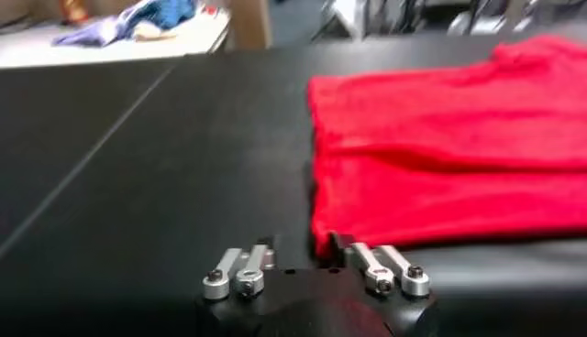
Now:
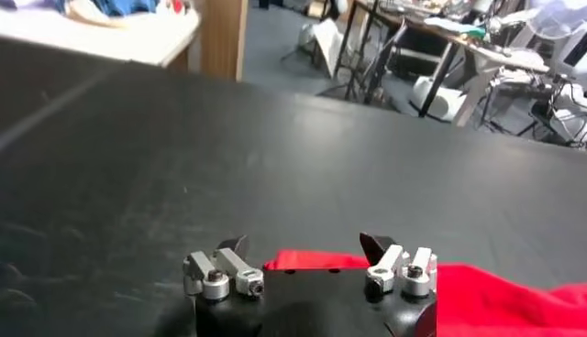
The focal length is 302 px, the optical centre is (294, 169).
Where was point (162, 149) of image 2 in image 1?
[226, 95]
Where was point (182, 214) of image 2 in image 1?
[249, 123]
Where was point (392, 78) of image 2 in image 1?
[424, 28]
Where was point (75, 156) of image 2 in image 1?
[174, 109]
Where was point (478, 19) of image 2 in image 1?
out of view
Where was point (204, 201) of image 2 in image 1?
[262, 114]
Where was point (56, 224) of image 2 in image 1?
[177, 139]
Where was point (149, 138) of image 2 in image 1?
[215, 92]
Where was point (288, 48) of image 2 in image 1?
[313, 32]
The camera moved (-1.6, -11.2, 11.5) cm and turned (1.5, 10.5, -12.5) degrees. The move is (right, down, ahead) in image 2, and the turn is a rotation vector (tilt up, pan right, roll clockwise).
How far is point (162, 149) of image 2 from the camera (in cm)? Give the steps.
Match in image 1: (226, 95)
Lens distortion: small
With the camera's turn undone = (226, 95) rotated by (-1.5, -10.5, 12.5) degrees = (184, 80)
Parallax in y = 80 - 149 = -69 px
Pixels from centre = 80 - 169 = -89 px
Depth = (focal length · move down - pixels from centre · move ahead) / parallax = (302 · (-11.2) - (-89) · 11.5) / (-69) = (-3382.4 - (-1023.5)) / (-69) = -2358.9 / (-69) = 34.2 cm
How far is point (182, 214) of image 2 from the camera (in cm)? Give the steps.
Match in image 1: (249, 123)
Lens distortion: small
With the camera's turn undone = (249, 123) rotated by (-1.5, -10.5, 12.5) degrees = (202, 114)
Parallax in y = 114 - 214 = -100 px
Pixels from centre = 114 - 169 = -55 px
Depth = (focal length · move down - pixels from centre · move ahead) / parallax = (302 · (-11.2) - (-55) · 11.5) / (-100) = (-3382.4 - (-632.5)) / (-100) = -2749.9 / (-100) = 27.5 cm
